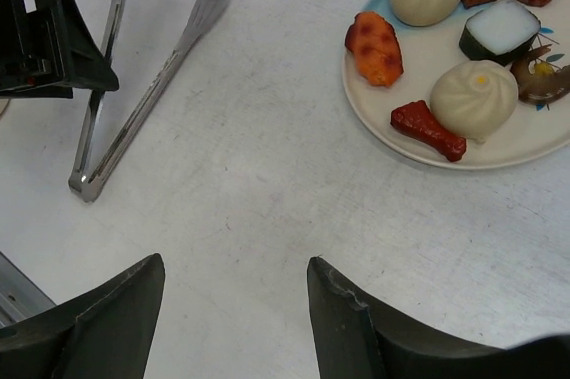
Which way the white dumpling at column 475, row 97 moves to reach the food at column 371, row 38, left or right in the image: left.
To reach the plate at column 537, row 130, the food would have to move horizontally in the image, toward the right.
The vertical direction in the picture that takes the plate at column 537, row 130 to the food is up.
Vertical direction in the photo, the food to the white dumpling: down.
